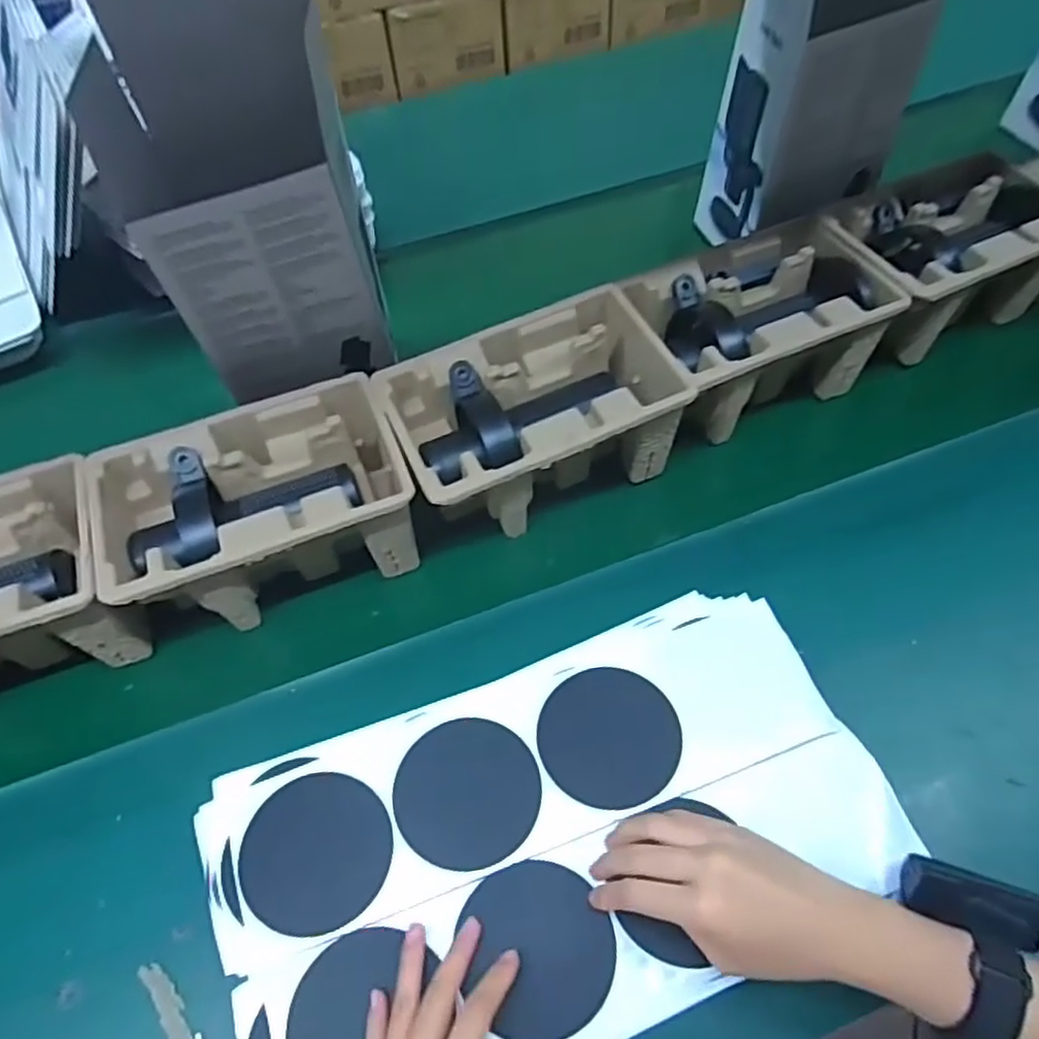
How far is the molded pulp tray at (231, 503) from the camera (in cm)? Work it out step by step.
Endpoints: (92, 566), (407, 467)
Physical size ≈ 26.9 cm
Apparent size = √((407 − 92)² + (566 − 467)²) = 330 px
Focal length ≈ 680 px
Depth = focal length × physical size ÷ apparent size = 680 × 26.9 ÷ 330 = 55.4 cm
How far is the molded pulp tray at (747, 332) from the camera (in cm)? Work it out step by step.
Endpoints: (692, 379), (907, 294)
Physical size ≈ 21.5 cm
Apparent size = √((907 − 692)² + (379 − 294)²) = 231 px
Depth = focal length × physical size ÷ apparent size = 680 × 21.5 ÷ 231 = 63.3 cm
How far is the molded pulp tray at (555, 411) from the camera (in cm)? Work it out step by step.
Endpoints: (416, 483), (686, 368)
Physical size ≈ 25.3 cm
Apparent size = √((686 − 416)² + (483 − 368)²) = 293 px
Depth = focal length × physical size ÷ apparent size = 680 × 25.3 ÷ 293 = 58.7 cm
